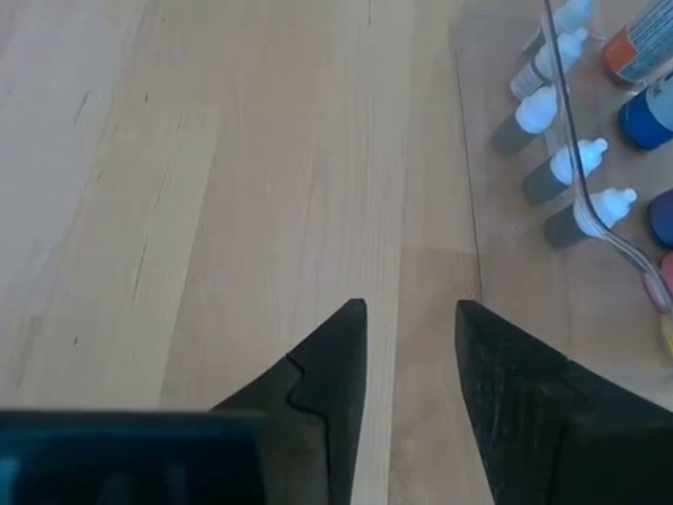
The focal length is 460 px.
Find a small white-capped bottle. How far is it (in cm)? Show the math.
Position in the image: (527, 121)
Opposite edges: (498, 151), (556, 93)
Apparent size = √((556 − 498)² + (151 − 93)²) = 82 px
True size ≈ 4.2 cm
Distance = focal length × true size / apparent size = 460 × 4.2 / 82 = 23.6 cm
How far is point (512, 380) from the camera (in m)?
0.073
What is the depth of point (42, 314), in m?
0.165
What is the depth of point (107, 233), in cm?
18.0
